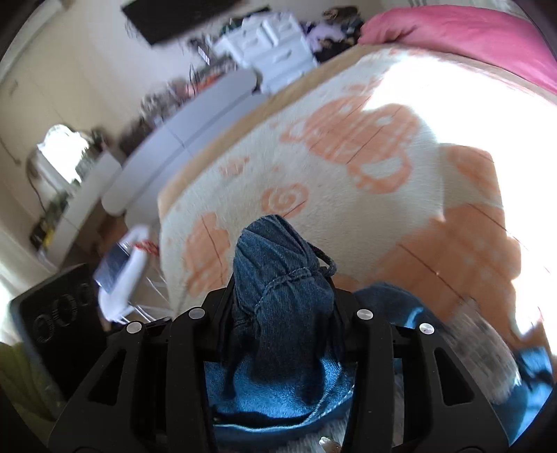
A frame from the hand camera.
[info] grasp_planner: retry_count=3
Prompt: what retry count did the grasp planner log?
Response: it logged a retry count of 3.

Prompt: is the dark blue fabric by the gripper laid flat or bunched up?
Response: it's bunched up, with a peak sticking up between the gripper's fingers.

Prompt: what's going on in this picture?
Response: a black gripper is over some bunched-up dark blue fabric on a bed with a pale patterned cover, with a cluttered room in the background.

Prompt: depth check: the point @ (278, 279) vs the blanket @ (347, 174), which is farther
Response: blanket

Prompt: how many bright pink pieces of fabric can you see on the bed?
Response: just one

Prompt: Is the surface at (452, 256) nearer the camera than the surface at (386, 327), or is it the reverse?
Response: surface at (386, 327)

